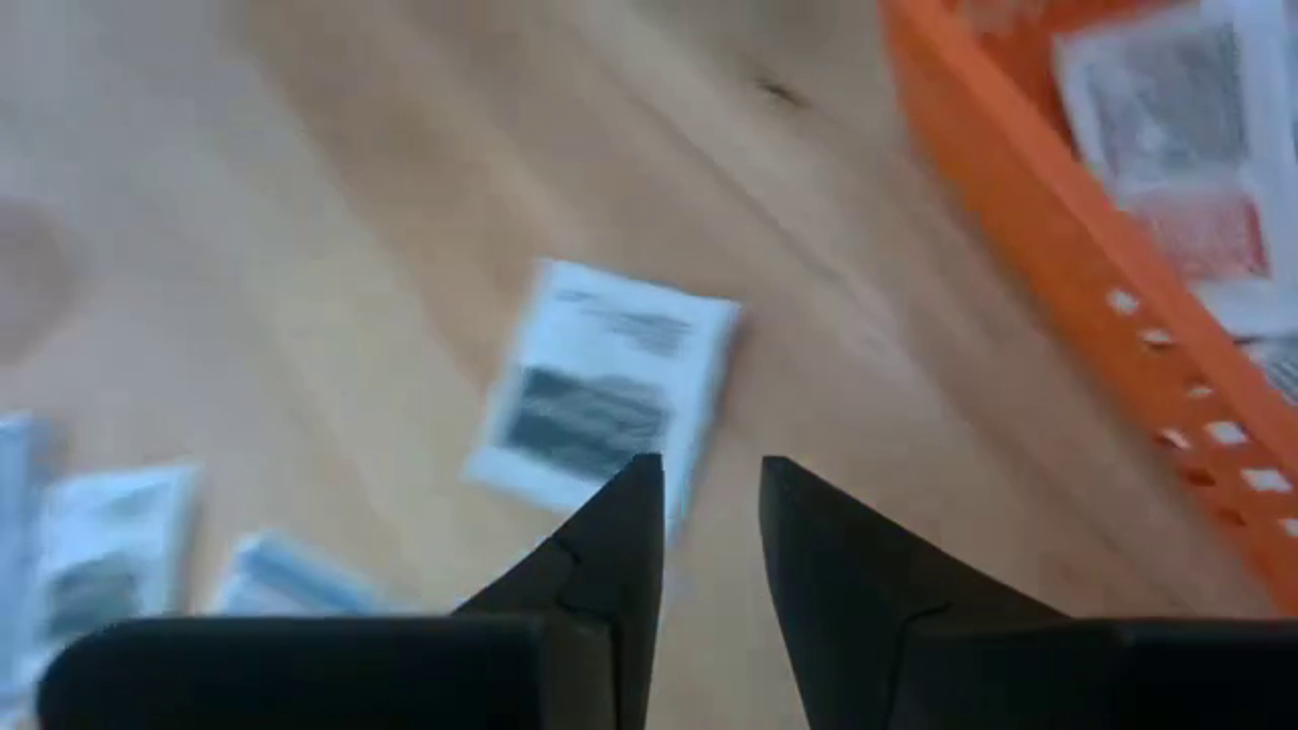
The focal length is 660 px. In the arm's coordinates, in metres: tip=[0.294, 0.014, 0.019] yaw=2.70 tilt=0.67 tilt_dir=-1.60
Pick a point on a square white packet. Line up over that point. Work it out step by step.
Square white packet: pixel (615, 368)
Where the gripper would land: (750, 490)
Error right in the image: about -0.031 m
Error up in the image: about 0.028 m
Image right, in the arm's axes = (cos(yaw), sin(yaw)) = (cos(2.70), sin(2.70)) = (-0.904, 0.427)
Image up, in the arm's axes = (-sin(yaw), cos(yaw)) = (-0.427, -0.904)
Move = error right * image right + error up * image up = -0.031 * (-0.904, 0.427) + 0.028 * (-0.427, -0.904) = (0.016, -0.039) m
New position = tip + move = (0.294, 0.014) + (0.016, -0.039) = (0.310, -0.025) m
Length of the move = sqrt(0.016^2 + (-0.039)^2) = 0.042 m
Lined up to begin with (within 0.02 m)? 0.042 >= 0.02, so no
